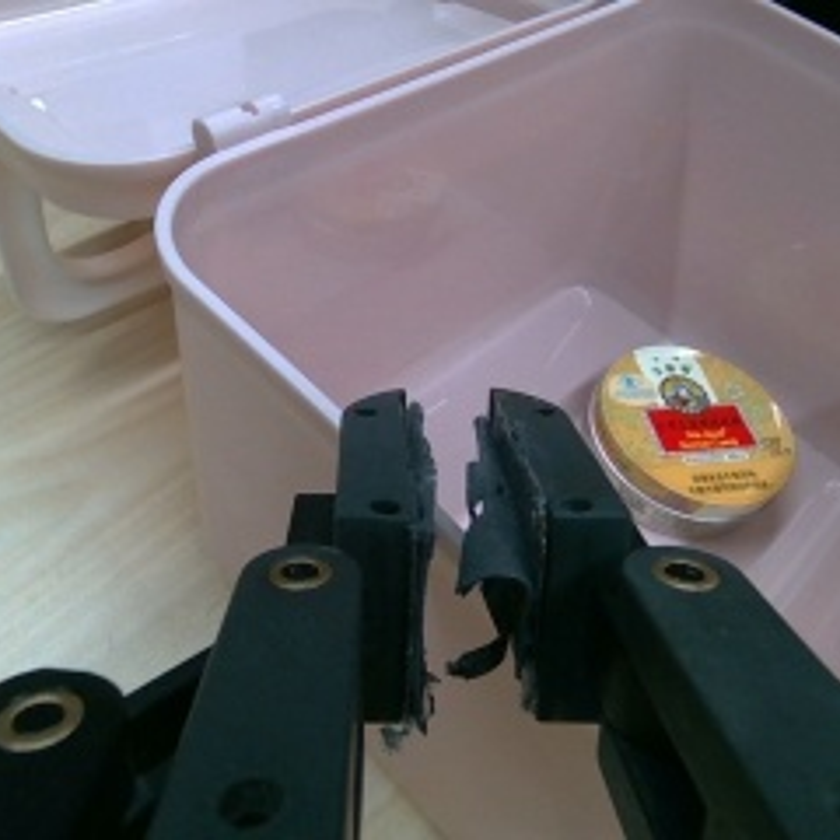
1. Image-space vertical direction needed to move the tin lid near 698,446 onto the white latch near 239,124: up or down?
Up
2. For the tin lid near 698,446, the stationary target, which direction must the white latch near 239,124 be moved horizontally in the image?
Right
3. Does the tin lid near 698,446 have a width larger than 0.1 m? Yes or no?
No
4. In this wrist-camera image, is the white latch near 239,124 closer to the camera than the tin lid near 698,446 or farther from it?
Closer
